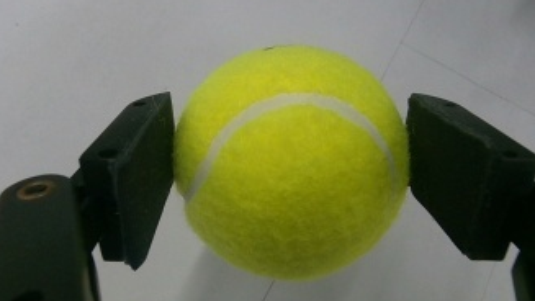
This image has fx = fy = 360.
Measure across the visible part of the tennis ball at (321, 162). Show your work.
Physical span: about 5.6 cm
Edges: (175, 162), (408, 162)
Apparent span = 408 - 175 = 233 px
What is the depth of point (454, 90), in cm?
20.2
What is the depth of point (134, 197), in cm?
7.8
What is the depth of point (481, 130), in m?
0.079
